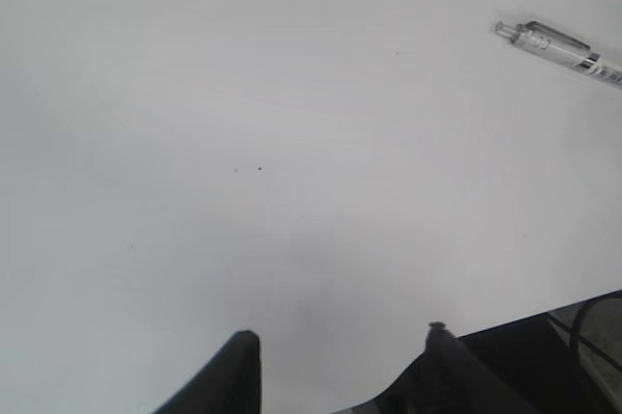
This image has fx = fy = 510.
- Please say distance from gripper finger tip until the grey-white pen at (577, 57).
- approximately 26.1 cm
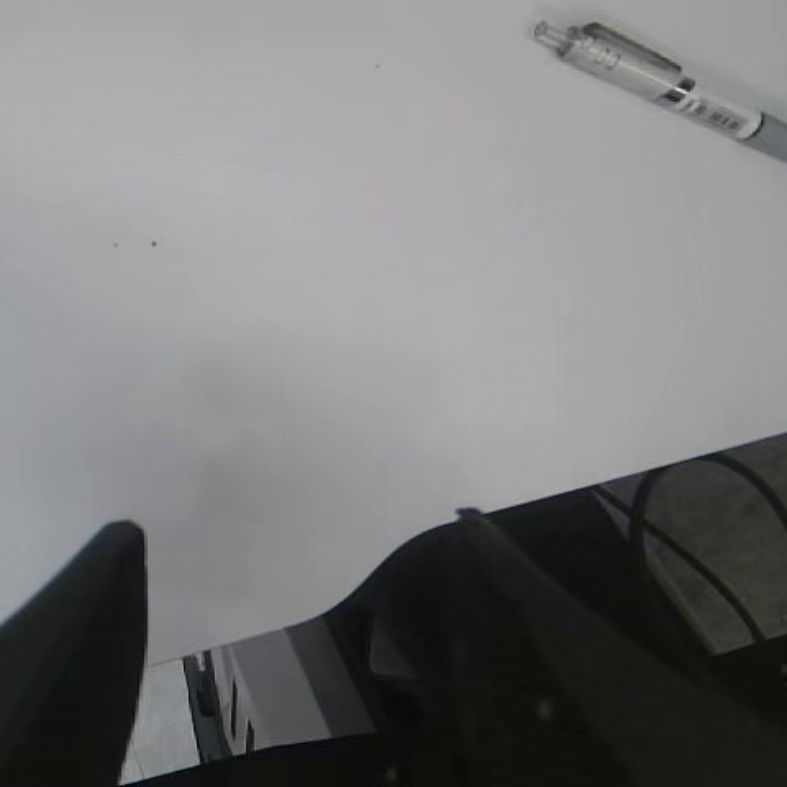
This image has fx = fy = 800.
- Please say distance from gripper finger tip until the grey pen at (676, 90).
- approximately 26.4 cm
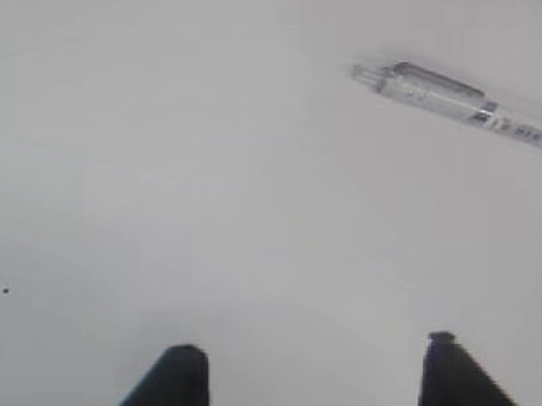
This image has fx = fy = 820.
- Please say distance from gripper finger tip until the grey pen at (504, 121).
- approximately 24.8 cm
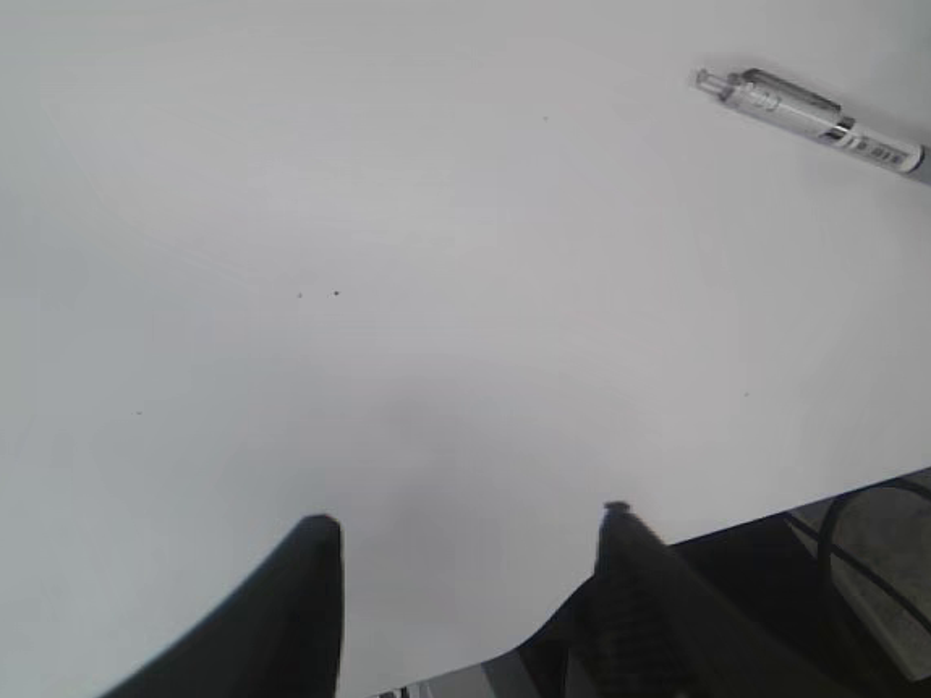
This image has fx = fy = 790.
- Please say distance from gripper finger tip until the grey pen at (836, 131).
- approximately 26.0 cm
